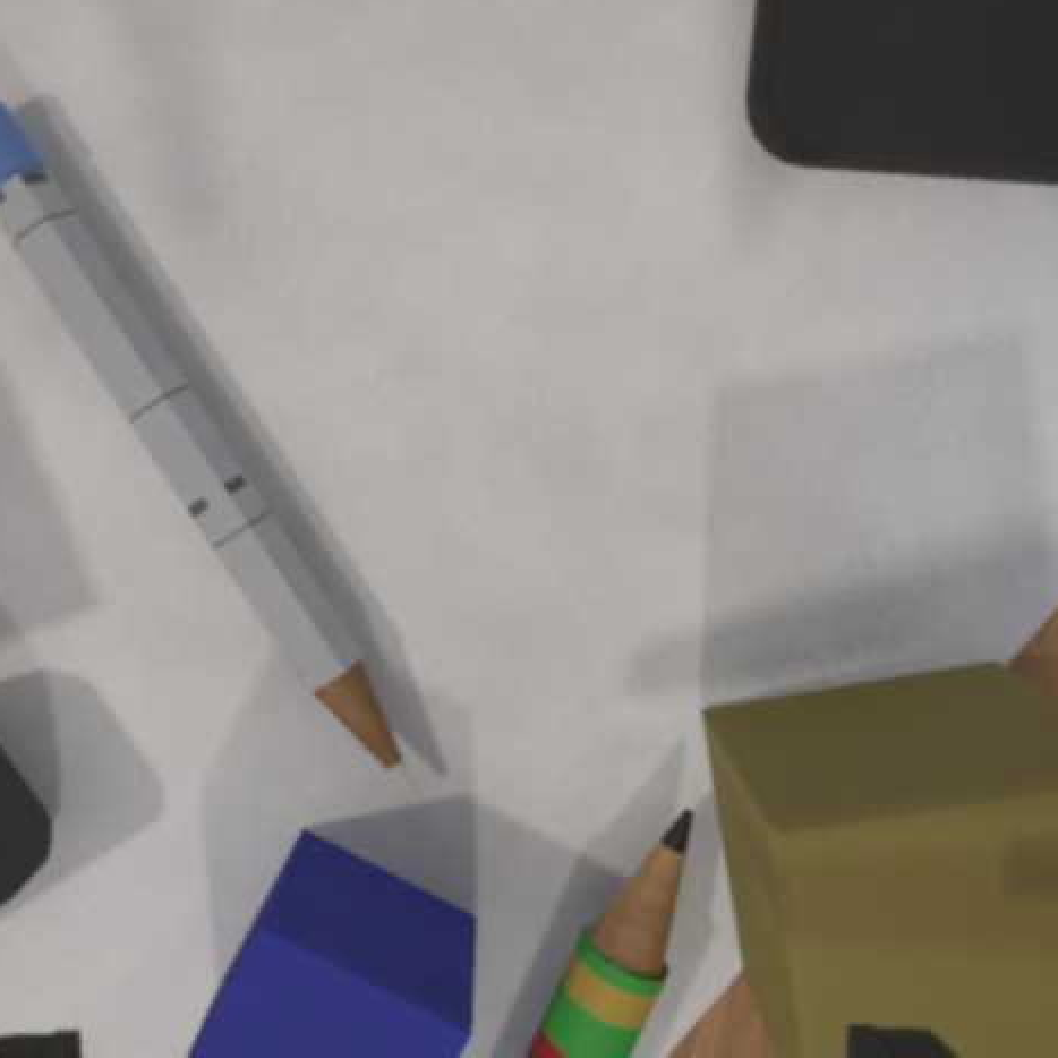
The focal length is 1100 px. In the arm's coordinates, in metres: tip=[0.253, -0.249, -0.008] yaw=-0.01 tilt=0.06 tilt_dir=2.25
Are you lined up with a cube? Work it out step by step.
Cube: pixel (345, 968)
Where the gripper would land: (479, 769)
Error right in the image ≈ -0.017 m
Error up in the image ≈ -0.016 m
Image right, in the arm's axes = (cos(yaw), sin(yaw)) = (cos(-0.01), sin(-0.01)) = (1.000, -0.010)
Image up, in the arm's axes = (-sin(yaw), cos(yaw)) = (0.010, 1.000)
Move = error right × image right + error up × image up = -0.017 × (1.000, -0.010) + (-0.016) × (0.010, 1.000) = (-0.017, -0.016) m
New position = tip + move = (0.253, -0.249) + (-0.017, -0.016) = (0.236, -0.265) m
Length of the move = √((-0.017)² + (-0.016)²) = 0.023 m
Lined up (within 0.02 m)? 0.023 ≥ 0.02, so no
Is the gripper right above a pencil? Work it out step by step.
Pencil: pixel (168, 417)
Where the gripper would land: (479, 769)
Error right in the image ≈ -0.045 m
Error up in the image ≈ 0.057 m
Image right, in the arm's axes = (cos(yaw), sin(yaw)) = (cos(-0.01), sin(-0.01)) = (1.000, -0.010)
Image up, in the arm's axes = (-sin(yaw), cos(yaw)) = (0.010, 1.000)
Move = error right × image right + error up × image up = -0.045 × (1.000, -0.010) + 0.057 × (0.010, 1.000) = (-0.044, 0.057) m
New position = tip + move = (0.253, -0.249) + (-0.044, 0.057) = (0.209, -0.192) m
Length of the move = √((-0.044)² + 0.057²) = 0.072 m
Lined up (within 0.02 m)? 0.072 ≥ 0.02, so no
